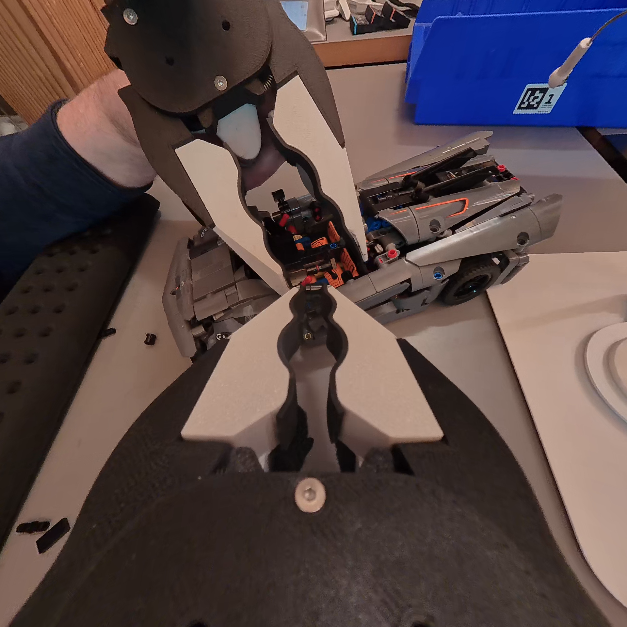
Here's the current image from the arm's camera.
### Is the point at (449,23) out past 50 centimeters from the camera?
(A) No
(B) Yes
(A) No

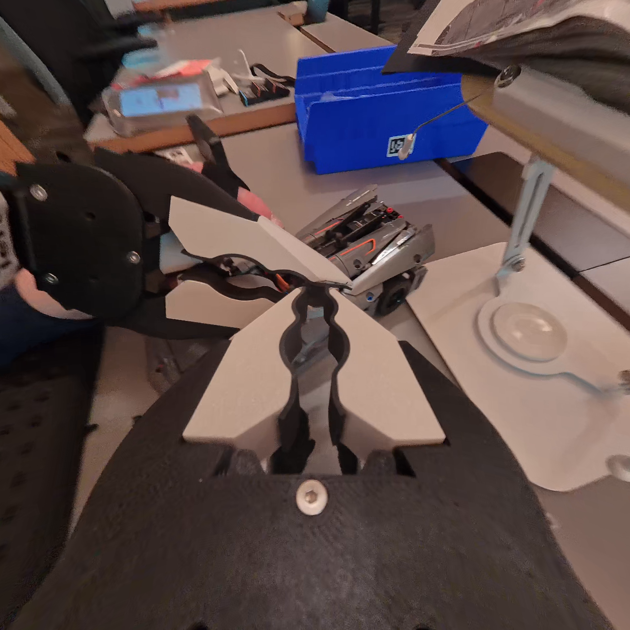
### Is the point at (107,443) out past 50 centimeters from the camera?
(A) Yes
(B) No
(B) No

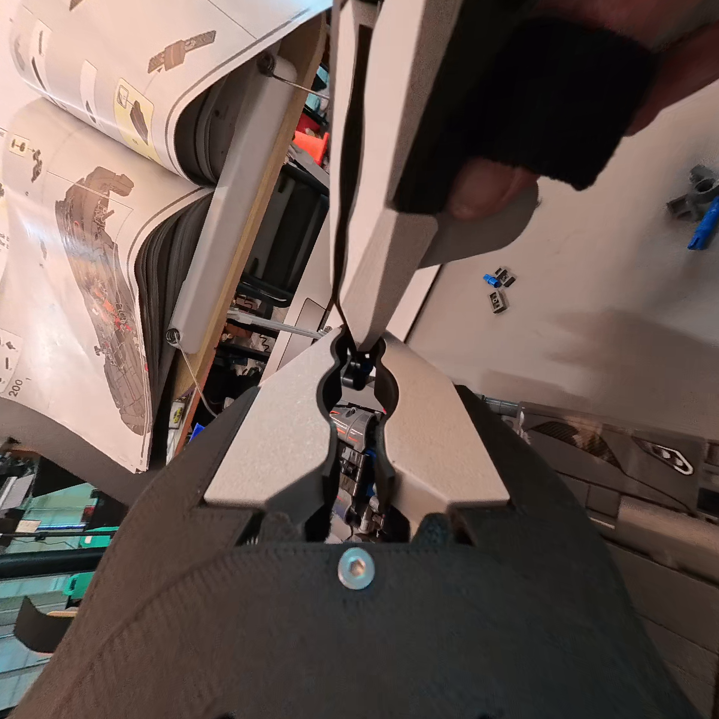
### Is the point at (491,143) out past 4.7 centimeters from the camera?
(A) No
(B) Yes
(B) Yes

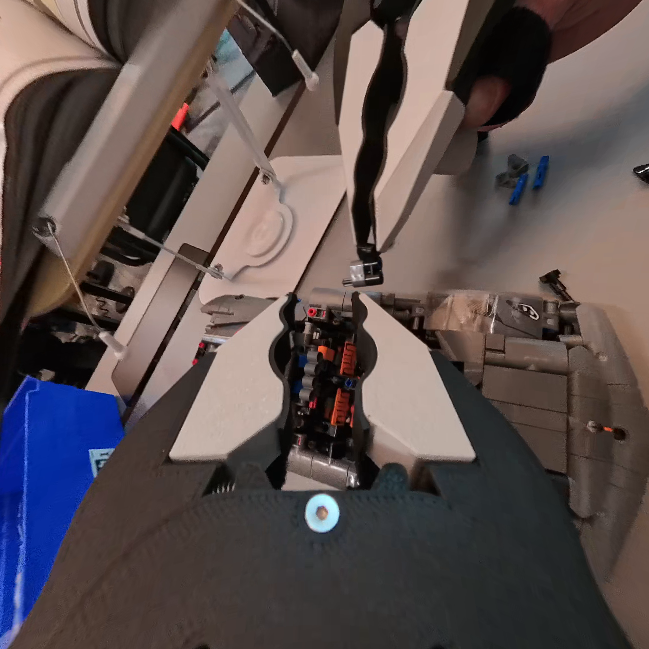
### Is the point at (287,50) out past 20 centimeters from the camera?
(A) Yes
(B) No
(A) Yes

